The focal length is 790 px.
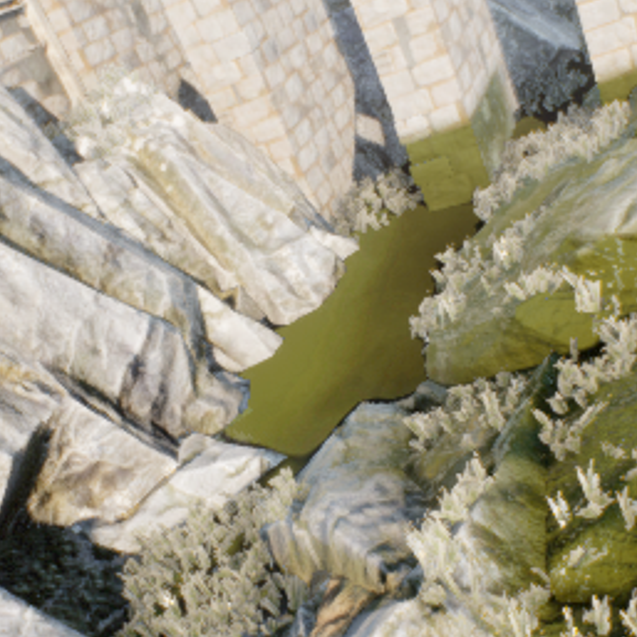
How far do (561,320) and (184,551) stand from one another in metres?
4.32

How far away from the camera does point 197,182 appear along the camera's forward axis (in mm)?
12428

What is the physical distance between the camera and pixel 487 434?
22.4 feet

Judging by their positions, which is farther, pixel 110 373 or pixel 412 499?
pixel 110 373

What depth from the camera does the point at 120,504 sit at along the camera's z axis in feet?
28.5

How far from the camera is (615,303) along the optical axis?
711 cm

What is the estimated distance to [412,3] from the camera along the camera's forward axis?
11.8m

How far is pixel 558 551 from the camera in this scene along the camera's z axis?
17.6ft

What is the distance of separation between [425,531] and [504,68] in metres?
12.2

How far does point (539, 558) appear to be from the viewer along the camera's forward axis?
536 cm

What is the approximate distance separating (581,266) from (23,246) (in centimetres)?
625

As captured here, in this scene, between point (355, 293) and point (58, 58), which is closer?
point (355, 293)

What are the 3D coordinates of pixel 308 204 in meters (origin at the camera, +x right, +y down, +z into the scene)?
(-0.19, -1.98, 13.83)

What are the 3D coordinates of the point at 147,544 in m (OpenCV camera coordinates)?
(-1.85, 2.43, 8.45)

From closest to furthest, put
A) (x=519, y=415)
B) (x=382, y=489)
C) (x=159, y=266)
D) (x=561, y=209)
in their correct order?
(x=519, y=415) < (x=382, y=489) < (x=561, y=209) < (x=159, y=266)

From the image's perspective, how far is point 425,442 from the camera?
767cm

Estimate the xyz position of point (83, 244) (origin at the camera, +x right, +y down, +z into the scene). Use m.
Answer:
(-2.94, -0.92, 9.80)

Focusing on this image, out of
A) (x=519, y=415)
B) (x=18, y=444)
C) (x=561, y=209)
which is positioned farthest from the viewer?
(x=561, y=209)

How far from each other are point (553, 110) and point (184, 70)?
7.43 m

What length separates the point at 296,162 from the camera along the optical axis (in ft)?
45.1

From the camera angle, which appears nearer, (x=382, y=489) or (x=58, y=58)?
(x=382, y=489)

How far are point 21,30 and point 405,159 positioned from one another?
24.6 feet

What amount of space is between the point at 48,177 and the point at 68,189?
313mm
